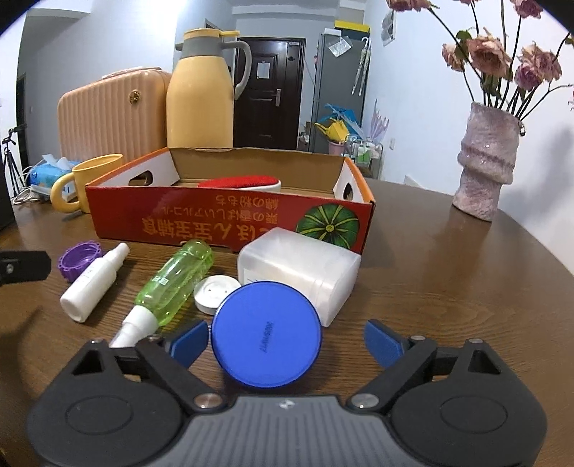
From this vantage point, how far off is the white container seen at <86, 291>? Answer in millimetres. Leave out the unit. 171
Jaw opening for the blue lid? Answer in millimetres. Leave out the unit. 57
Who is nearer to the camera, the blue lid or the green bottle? blue lid
